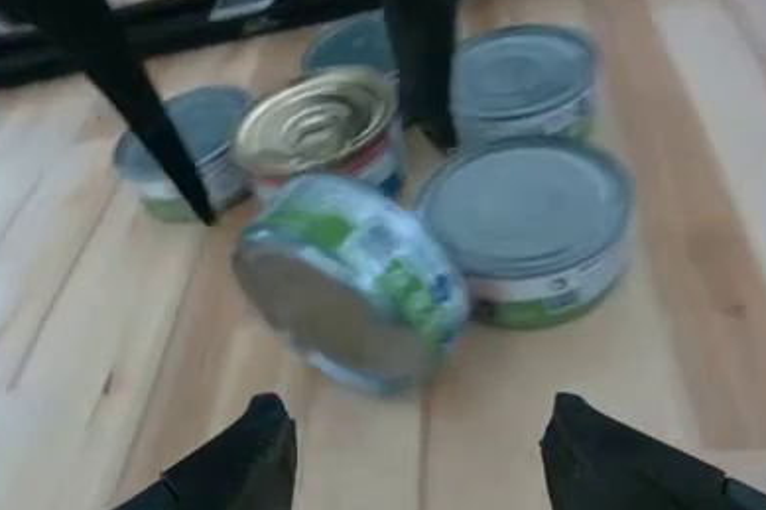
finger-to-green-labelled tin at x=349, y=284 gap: 3 inches
